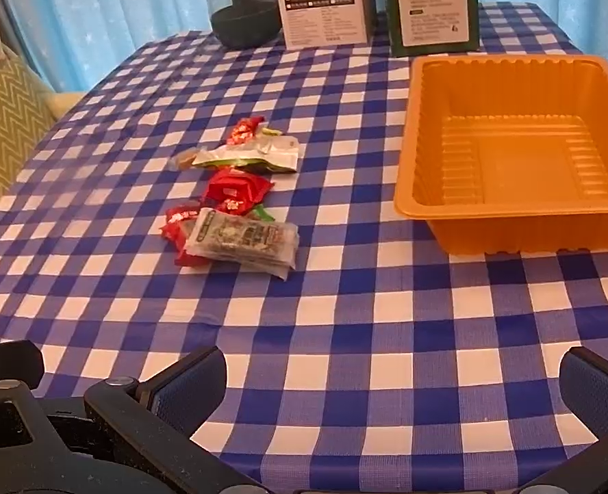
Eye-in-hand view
Tell me the distance from the viewpoint to the spot at pixel (492,16). Use centimeters. Number only.

76.9

Estimate depth: the spot at pixel (174,324). Use centimeters. Number only.

39.5

Determine the distance from the spot at pixel (434,145) to the spot at pixel (492,16). Use centimeters. Number only.

46.8

Which is further into the scene, the spot at pixel (186,456) or the spot at pixel (434,145)?

spot at pixel (434,145)

Determine whether the spot at pixel (285,400) is positioned farther from the camera than the spot at pixel (181,451).

yes

